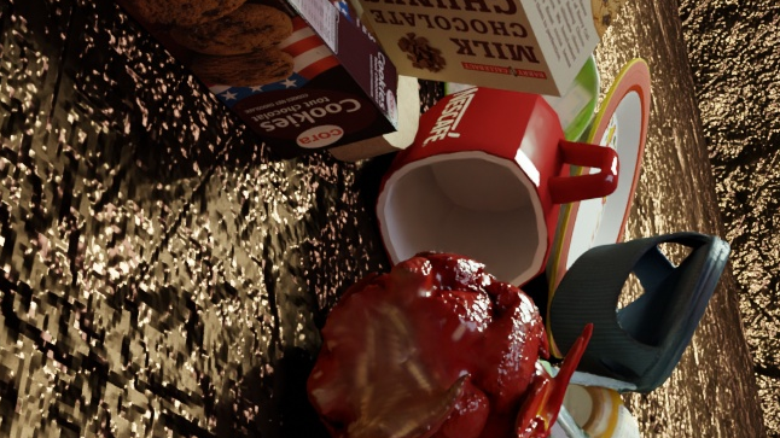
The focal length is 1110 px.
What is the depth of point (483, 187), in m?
0.529
